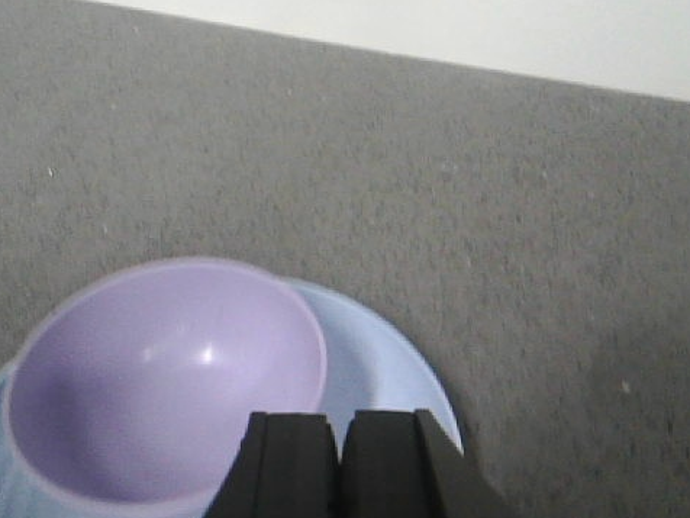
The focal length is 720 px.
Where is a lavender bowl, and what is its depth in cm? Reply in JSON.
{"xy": [138, 383], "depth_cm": 34.7}
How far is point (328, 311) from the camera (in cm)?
36.9
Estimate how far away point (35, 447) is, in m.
0.294
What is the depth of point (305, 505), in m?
0.087
